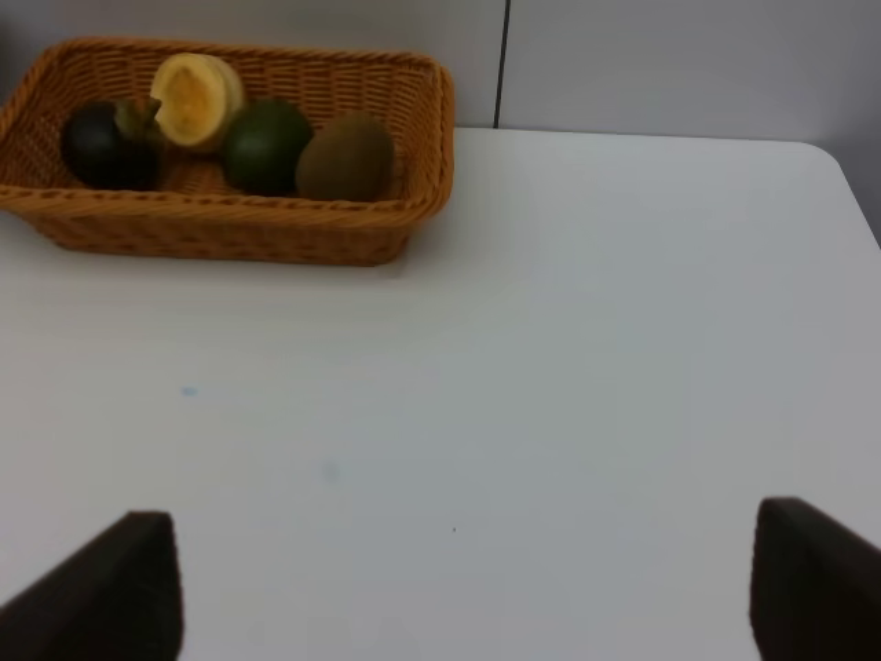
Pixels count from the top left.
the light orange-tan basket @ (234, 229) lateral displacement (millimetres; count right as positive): -129
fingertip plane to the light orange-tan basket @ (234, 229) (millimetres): 397
